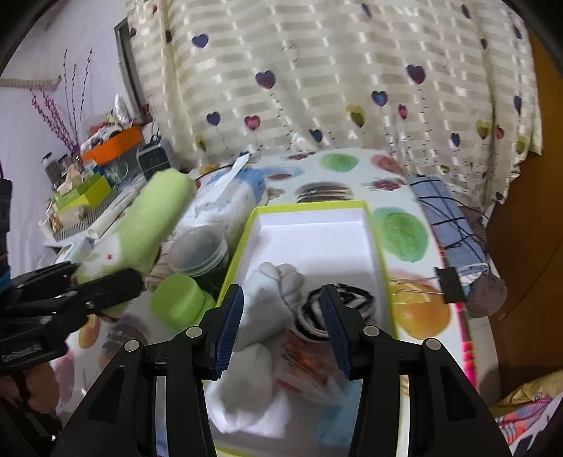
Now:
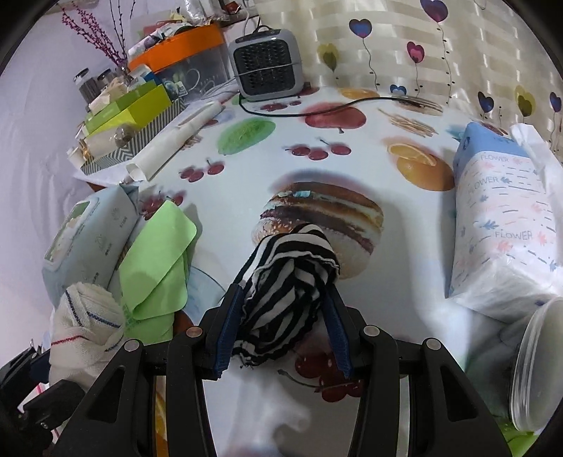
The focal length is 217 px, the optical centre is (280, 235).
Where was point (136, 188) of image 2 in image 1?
[93, 240]
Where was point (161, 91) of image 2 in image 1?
[104, 180]
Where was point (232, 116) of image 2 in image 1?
hidden
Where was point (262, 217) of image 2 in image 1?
hidden
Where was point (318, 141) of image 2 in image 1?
hidden
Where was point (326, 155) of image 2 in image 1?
hidden
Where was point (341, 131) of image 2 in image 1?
hidden
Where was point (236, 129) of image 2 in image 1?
hidden
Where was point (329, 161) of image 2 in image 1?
hidden
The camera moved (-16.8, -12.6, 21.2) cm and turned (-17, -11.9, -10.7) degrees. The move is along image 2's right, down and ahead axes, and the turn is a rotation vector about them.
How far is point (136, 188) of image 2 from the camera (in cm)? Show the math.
Match in image 1: (93, 240)
Lens distortion: too large to triangulate
Depth ~ 21.1 cm
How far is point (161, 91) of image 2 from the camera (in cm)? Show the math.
Match in image 1: (104, 180)
Lens distortion: too large to triangulate
Depth ~ 40.5 cm
